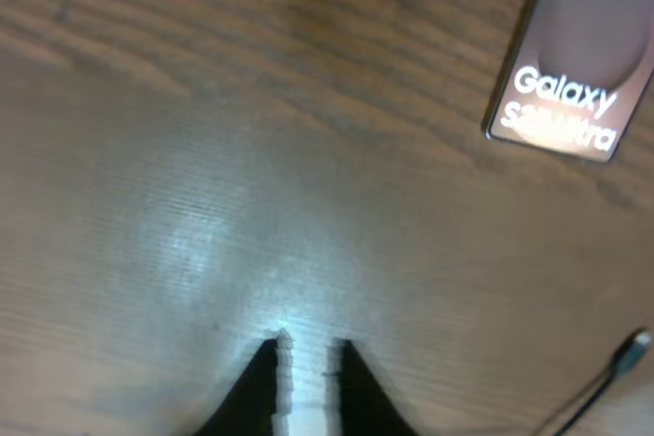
Question: Lateral shift needed to align the end effector with the phone at (590, 43) (centimetres)?
Answer: 14.5 cm to the right, approximately.

Question: Determine if the end effector, advanced 20 cm along its pointing direction, would still be short of the phone at (590, 43). (Y/N)
Answer: N

Question: Where does the phone at (590, 43) lie vertically with respect to the gripper's line of approach, according to the wrist camera (centimetres)?
Answer: About 6.5 cm up.

